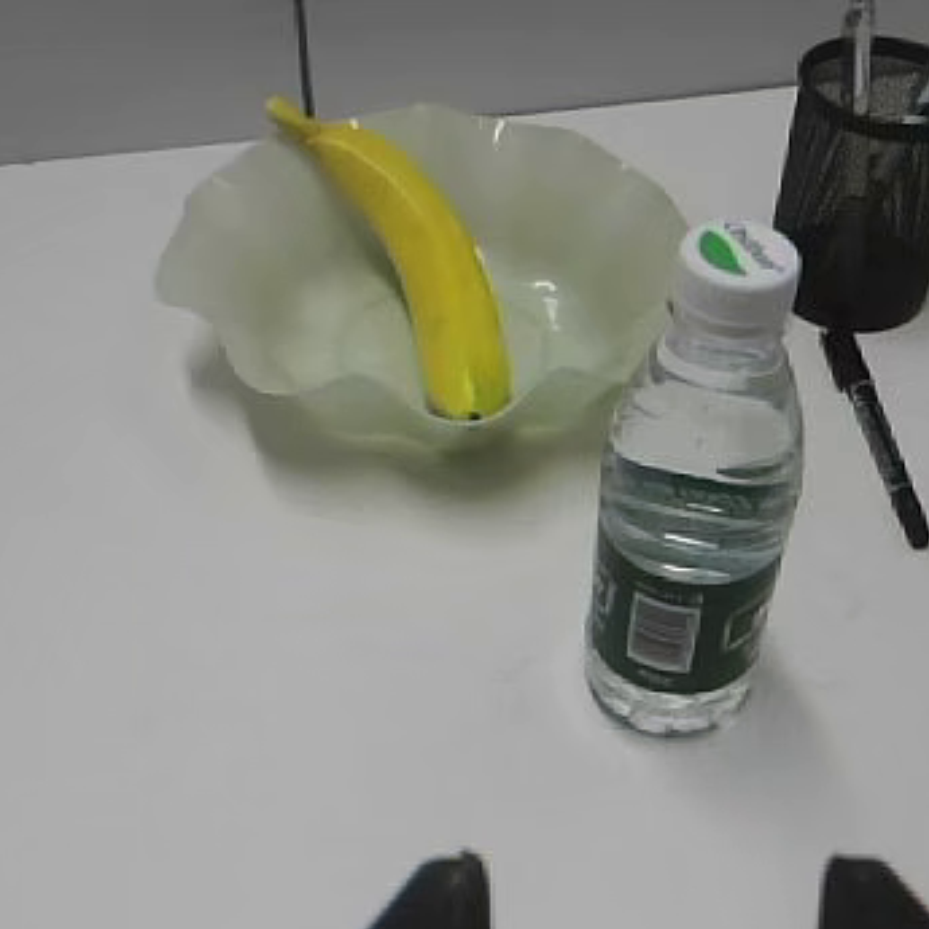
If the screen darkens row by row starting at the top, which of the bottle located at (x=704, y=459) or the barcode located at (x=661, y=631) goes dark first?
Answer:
The bottle.
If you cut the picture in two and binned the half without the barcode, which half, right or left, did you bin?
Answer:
Left.
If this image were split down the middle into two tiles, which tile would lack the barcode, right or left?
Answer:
Left.
